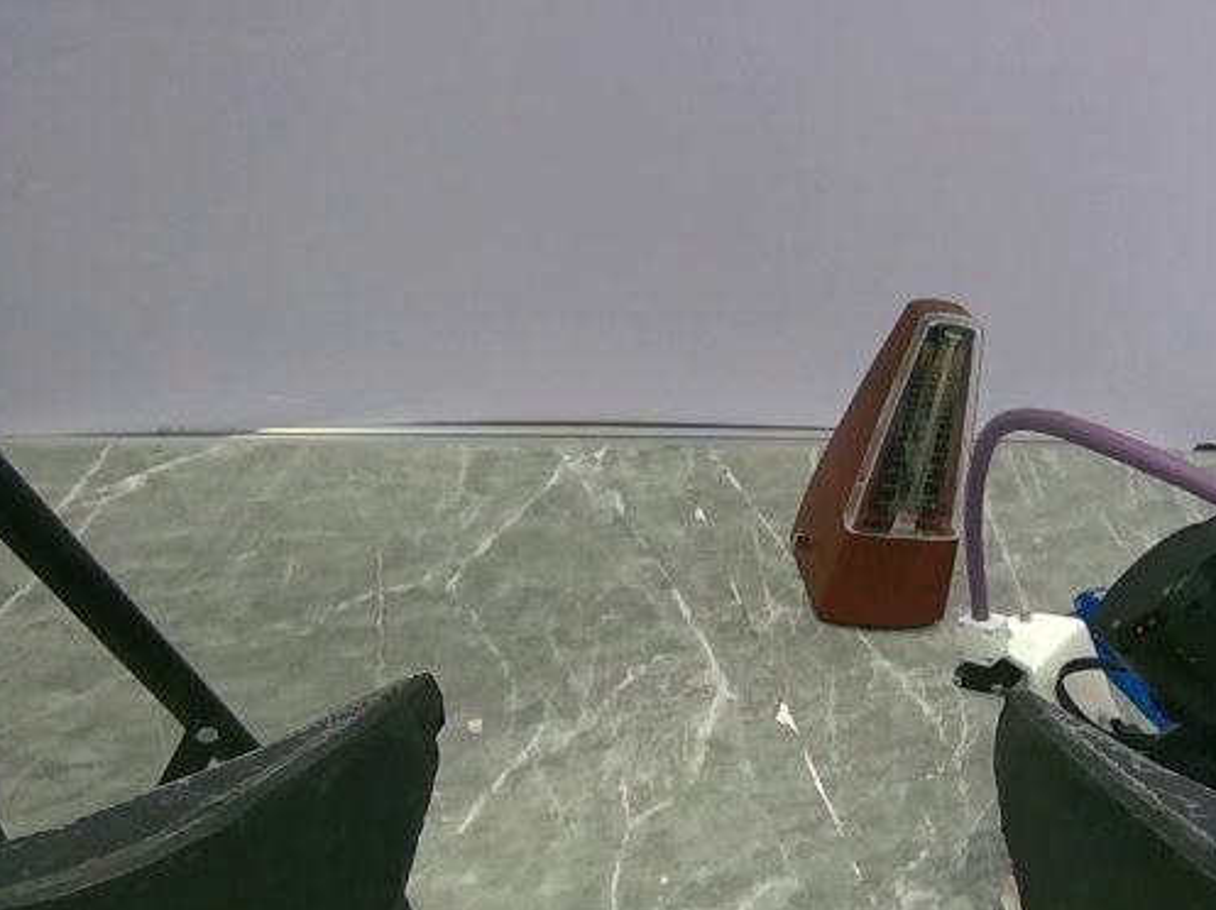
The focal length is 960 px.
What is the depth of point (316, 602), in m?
0.558
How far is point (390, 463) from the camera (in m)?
0.672
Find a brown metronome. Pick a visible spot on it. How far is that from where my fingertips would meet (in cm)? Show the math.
Where the fingertips would meet: pixel (714, 704), depth: about 14.9 cm
Brown metronome: pixel (879, 524), depth: about 61.1 cm
Forward = object depth - fingertip depth = 61.1 - 14.9 = 46.2 cm
Right of the fingertips: about 8.7 cm
Down from the fingertips: about -6.0 cm
Distance = sqrt(forward^2 + right^2 + down^2) = sqrt(46.2^2 + 8.7^2 + (-6.0)^2) = 47.4 cm
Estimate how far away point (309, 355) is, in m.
0.678
